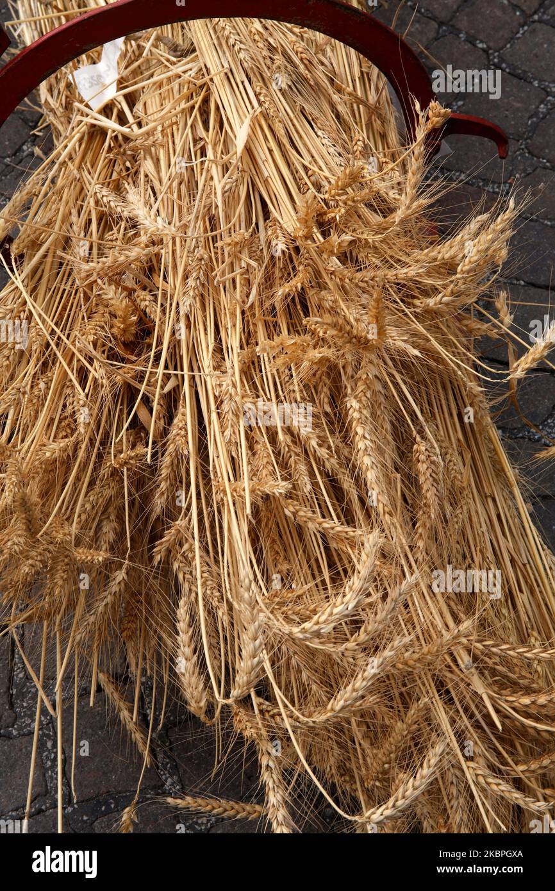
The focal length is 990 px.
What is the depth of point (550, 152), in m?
1.179
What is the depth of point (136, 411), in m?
0.795
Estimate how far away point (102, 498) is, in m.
0.764
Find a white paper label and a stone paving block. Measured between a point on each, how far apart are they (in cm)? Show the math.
White paper label: at (100, 75), depth: about 86.8 cm
Stone paving block: at (102, 752), depth: about 94.4 cm
Offset in the image plane: about 61.9 cm
Depth offset = 94.4 - 86.8 = 7.6 cm
Straight-line distance = sqrt(offset in the image plane^2 + depth offset^2) = sqrt(61.9^2 + 7.6^2) = 62.4 cm
